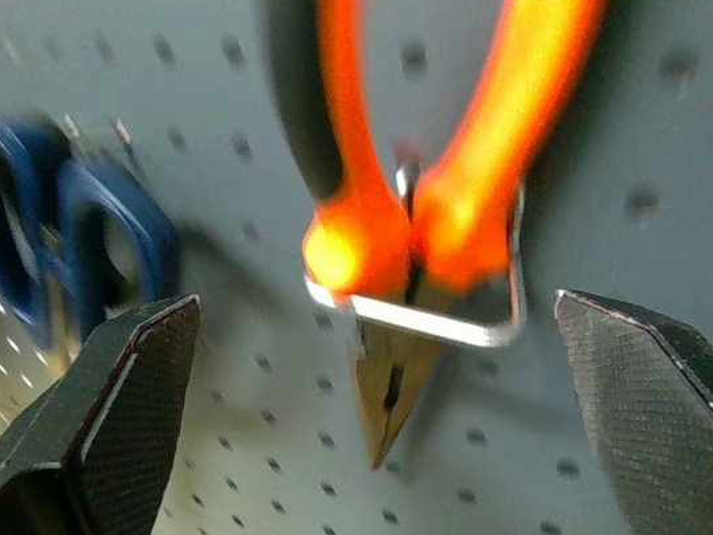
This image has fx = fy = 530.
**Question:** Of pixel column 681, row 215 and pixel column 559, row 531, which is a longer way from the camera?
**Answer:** pixel column 559, row 531

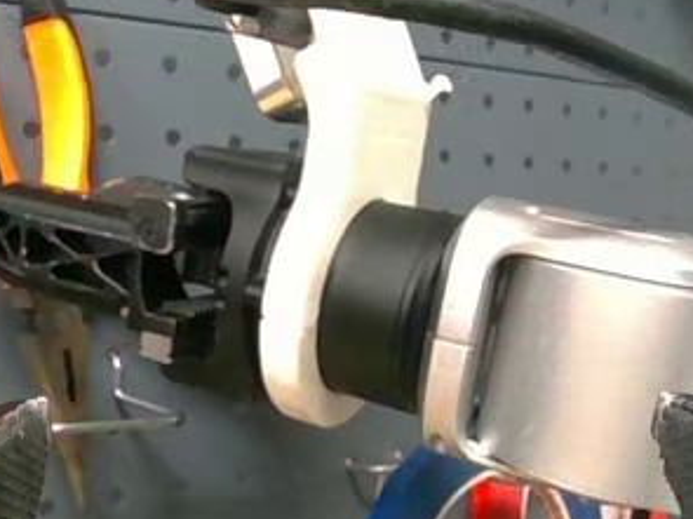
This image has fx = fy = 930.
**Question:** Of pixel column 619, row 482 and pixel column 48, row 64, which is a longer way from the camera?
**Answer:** pixel column 48, row 64

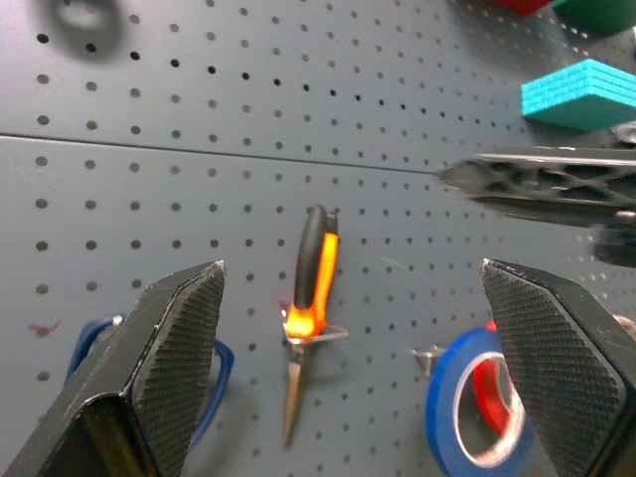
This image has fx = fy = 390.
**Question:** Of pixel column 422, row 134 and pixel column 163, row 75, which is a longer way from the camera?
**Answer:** pixel column 422, row 134

